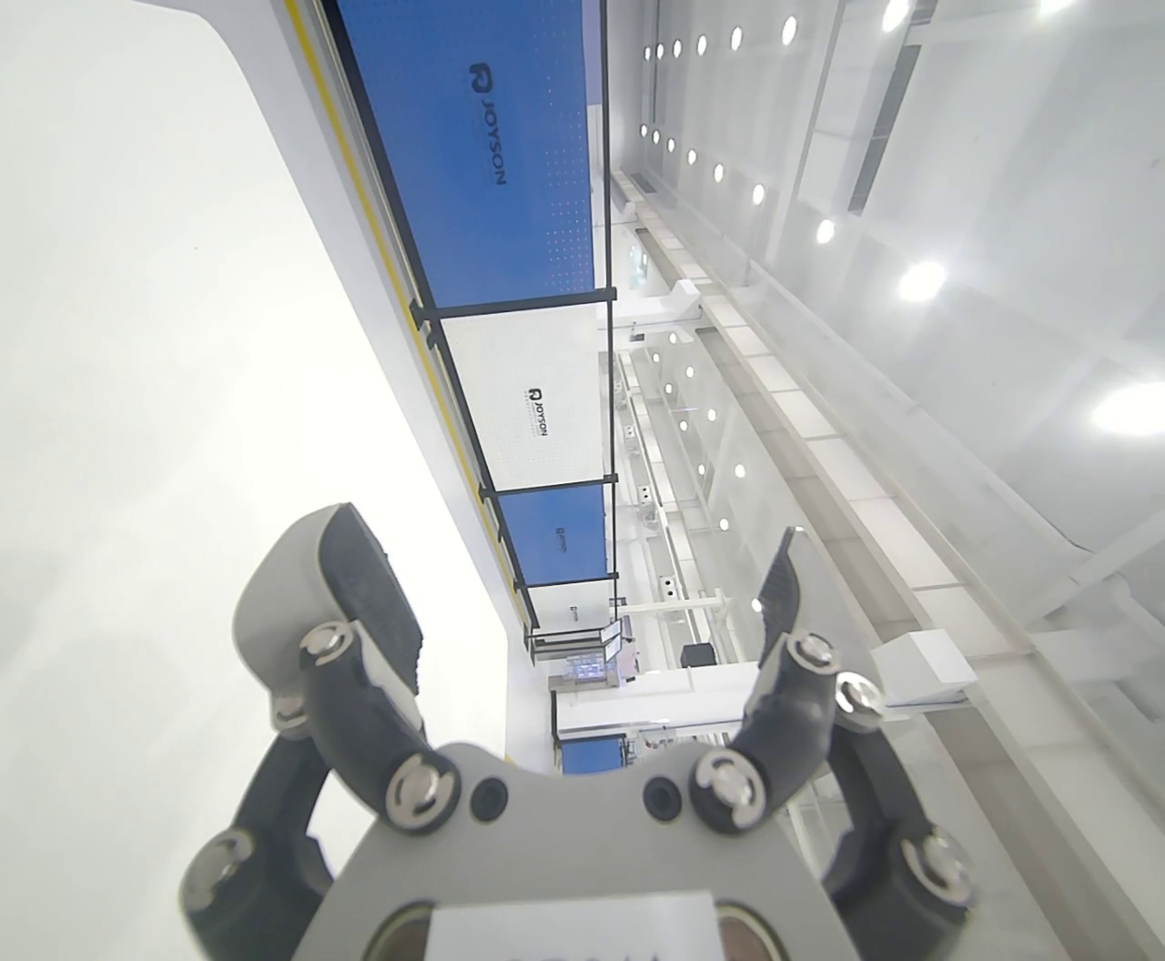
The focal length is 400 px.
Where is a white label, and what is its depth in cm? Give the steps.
Position in the image: (649, 925)
Opposite edges: (430, 926), (717, 926)
Size in pixels = 717 - 430 = 287 px
True size: about 3.4 cm
Distance = focal length * true size / size in pixels = 400 * 3.4 / 287 = 4.7 cm
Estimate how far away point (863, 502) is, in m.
3.53
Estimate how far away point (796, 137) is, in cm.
428.6
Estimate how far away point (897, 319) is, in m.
3.48
